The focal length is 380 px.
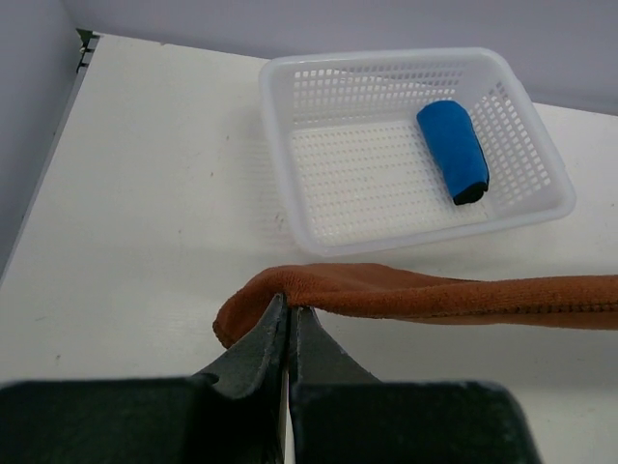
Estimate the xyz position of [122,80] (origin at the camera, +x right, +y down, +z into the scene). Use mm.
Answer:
(-278, -222, 536)

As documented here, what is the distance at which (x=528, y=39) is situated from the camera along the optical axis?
21.57 inches

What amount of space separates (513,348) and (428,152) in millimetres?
292

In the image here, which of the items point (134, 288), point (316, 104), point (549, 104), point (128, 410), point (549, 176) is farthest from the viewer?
point (549, 104)

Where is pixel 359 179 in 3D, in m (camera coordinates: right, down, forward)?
(0.062, -0.078, 0.527)

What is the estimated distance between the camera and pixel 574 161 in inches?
23.82

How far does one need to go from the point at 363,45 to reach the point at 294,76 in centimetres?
16.5

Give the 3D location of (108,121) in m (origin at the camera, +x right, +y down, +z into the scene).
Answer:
(-0.281, -0.155, 0.508)

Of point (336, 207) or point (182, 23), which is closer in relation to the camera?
point (336, 207)

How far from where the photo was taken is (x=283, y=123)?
522 mm

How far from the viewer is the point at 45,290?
41.6 cm

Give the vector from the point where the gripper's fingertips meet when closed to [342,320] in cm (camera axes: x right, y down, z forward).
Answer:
(4.1, 7.8, 30.4)

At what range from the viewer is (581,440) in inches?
17.31

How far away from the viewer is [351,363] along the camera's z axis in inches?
3.16

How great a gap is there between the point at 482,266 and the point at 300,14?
43.4 cm

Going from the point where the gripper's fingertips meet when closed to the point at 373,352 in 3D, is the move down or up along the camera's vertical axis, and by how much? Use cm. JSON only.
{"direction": "down", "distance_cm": 11.3}

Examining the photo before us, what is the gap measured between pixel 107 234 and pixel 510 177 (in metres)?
0.526

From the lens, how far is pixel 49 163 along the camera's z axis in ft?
1.558

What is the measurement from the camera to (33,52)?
1.592ft

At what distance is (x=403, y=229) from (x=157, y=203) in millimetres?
321

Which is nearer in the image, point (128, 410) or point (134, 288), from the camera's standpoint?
point (128, 410)

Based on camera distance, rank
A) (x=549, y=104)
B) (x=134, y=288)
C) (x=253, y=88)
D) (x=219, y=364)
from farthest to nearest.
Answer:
(x=549, y=104)
(x=253, y=88)
(x=134, y=288)
(x=219, y=364)

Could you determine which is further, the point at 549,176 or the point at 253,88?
the point at 253,88

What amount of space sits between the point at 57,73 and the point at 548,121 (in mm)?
773

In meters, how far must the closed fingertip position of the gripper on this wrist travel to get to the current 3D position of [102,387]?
0.116

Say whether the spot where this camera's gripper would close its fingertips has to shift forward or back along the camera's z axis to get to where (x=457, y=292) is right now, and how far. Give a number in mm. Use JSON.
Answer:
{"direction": "back", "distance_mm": 20}

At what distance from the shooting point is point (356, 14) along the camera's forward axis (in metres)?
0.528
